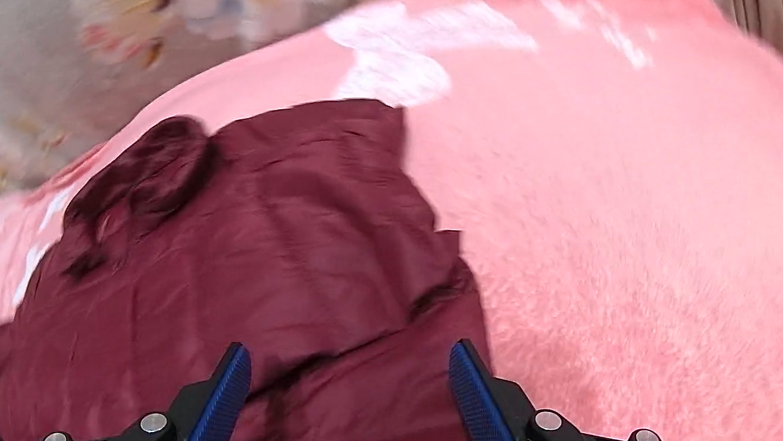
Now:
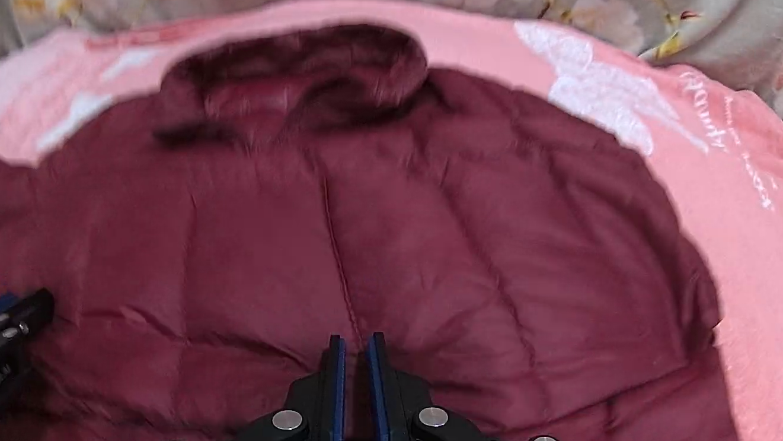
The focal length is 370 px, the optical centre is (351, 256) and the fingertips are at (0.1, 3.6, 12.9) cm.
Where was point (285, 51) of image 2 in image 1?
[125, 172]
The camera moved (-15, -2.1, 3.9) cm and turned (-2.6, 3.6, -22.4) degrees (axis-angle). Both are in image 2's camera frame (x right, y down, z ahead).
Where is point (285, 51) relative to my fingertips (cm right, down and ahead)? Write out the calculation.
Match in image 1: (125, 172)
Lens distortion: too large to triangulate
Depth ≈ 28.1 cm
Right of the camera ≈ -5.6 cm
Down from the camera ≈ -17.7 cm
Offset = (right, down, depth) - fingertips = (-5.6, -17.7, 28.1) - (0.1, 3.6, 12.9) = (-5.7, -21.3, 15.2) cm
Between the fingers? no
